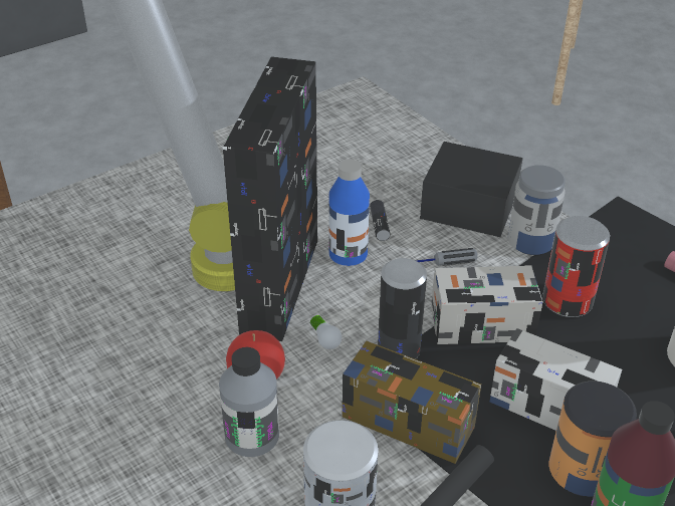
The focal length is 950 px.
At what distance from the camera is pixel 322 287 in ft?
4.17

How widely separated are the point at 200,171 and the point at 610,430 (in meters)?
0.56

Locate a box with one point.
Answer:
[273, 194]

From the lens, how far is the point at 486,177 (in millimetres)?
1347

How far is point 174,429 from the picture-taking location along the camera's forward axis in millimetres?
1086

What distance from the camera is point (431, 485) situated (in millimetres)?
1028

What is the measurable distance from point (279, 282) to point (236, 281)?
0.06 meters

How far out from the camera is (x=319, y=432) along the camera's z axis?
94.5 centimetres

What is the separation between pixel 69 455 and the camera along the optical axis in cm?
105.7

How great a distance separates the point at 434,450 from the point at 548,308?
29.2 cm

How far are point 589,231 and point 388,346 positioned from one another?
28.8 centimetres

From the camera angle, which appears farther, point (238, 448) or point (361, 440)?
point (238, 448)

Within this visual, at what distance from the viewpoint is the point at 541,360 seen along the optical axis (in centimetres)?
106.7

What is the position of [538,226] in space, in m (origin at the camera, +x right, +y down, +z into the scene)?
(0.273, -0.036, 1.279)

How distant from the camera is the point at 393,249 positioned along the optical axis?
1.33 m

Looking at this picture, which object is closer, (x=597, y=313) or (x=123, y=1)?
(x=123, y=1)

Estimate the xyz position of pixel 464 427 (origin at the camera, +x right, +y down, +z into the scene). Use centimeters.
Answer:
(13.8, 18.9, 102.7)

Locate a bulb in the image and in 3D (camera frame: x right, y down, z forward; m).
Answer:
(326, 332), at (-0.013, 0.098, 1.165)

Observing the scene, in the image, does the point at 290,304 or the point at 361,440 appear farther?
the point at 290,304
